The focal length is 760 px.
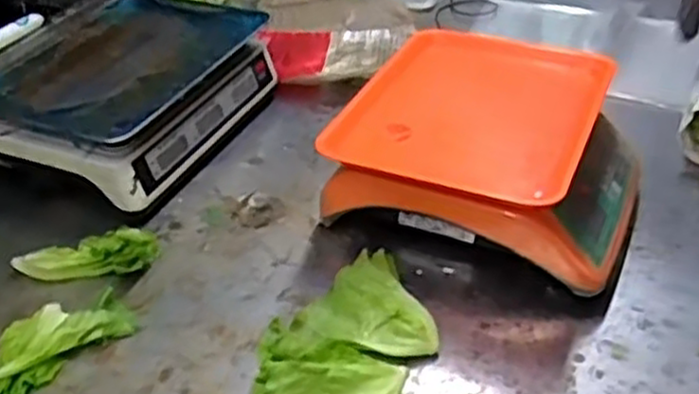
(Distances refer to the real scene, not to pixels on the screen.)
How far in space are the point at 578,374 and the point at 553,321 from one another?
0.073m

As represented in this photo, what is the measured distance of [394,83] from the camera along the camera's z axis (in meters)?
0.786

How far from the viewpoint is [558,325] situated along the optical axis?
2.357 feet

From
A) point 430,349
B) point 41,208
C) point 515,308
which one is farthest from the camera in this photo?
point 41,208

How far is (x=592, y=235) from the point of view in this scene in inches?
28.78

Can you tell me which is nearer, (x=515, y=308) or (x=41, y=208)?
(x=515, y=308)

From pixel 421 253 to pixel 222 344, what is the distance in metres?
0.232

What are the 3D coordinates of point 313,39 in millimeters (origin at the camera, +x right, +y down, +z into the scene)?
(-59, -254, 1219)

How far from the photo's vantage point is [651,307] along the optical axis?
2.362 feet

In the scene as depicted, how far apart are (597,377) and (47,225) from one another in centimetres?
63.6

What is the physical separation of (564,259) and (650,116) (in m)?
0.402

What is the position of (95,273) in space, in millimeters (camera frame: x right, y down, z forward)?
(-255, 76, 763)

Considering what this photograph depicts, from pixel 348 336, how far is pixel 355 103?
227mm

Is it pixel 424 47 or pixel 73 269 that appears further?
pixel 424 47

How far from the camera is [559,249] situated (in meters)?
0.703

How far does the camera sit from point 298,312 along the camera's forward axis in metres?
0.710

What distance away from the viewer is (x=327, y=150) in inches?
28.03

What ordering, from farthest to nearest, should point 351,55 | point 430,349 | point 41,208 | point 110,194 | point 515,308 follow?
point 351,55, point 41,208, point 110,194, point 515,308, point 430,349

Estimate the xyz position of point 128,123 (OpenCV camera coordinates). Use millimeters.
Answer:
(-239, -80, 820)

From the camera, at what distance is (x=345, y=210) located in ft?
2.602

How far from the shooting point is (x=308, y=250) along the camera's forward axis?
79.6 centimetres

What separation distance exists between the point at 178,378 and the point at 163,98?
1.119ft
